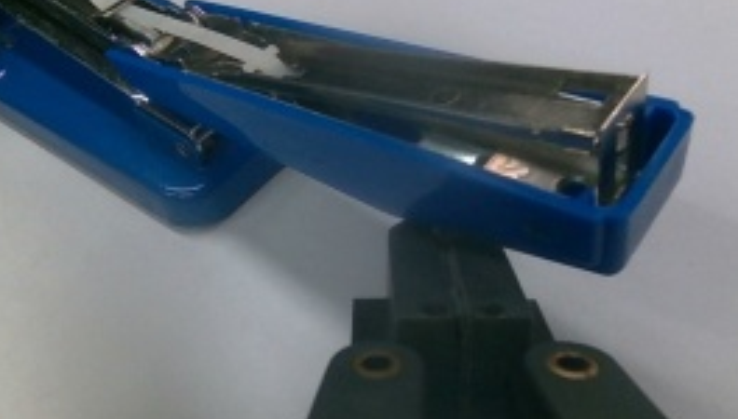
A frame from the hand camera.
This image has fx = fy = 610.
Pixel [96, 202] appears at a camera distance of 14.7cm.
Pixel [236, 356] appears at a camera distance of 12.0cm.
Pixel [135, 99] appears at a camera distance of 14.0cm.
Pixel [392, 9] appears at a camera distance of 18.8cm.
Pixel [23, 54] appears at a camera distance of 16.1cm.
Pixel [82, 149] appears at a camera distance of 14.6cm.
